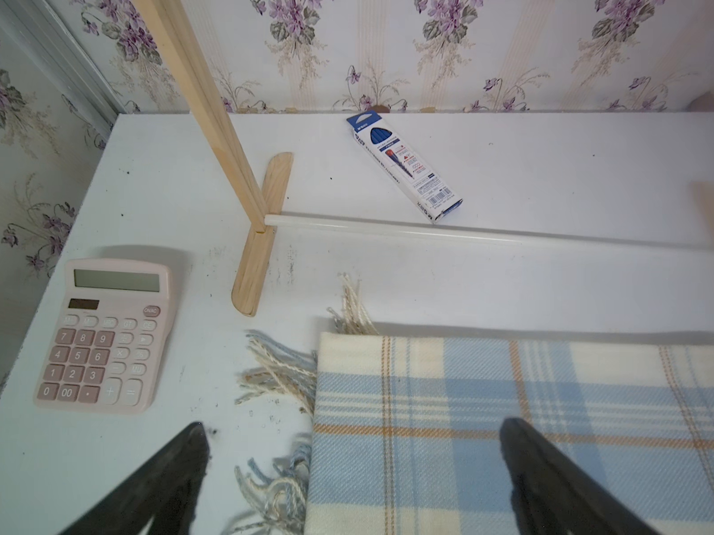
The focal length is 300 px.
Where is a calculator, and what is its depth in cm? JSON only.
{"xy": [117, 314], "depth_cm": 32.6}
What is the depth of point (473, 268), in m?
0.370
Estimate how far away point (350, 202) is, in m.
0.413
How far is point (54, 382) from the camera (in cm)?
30.8
